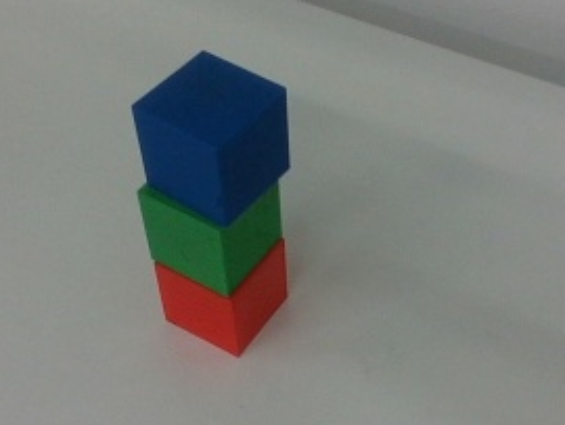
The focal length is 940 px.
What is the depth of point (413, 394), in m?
0.491
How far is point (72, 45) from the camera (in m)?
0.693
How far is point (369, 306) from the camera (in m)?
0.530
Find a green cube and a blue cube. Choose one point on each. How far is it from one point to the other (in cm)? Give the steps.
Green cube: pixel (206, 250), depth ≈ 45.0 cm
Blue cube: pixel (210, 118), depth ≈ 41.6 cm
Difference across the image ≈ 5.9 cm
Depth difference = 45.0 - 41.6 = 3.4 cm
Distance = sqrt(difference across the image^2 + depth difference^2) = sqrt(5.9^2 + 3.4^2) = 6.8 cm
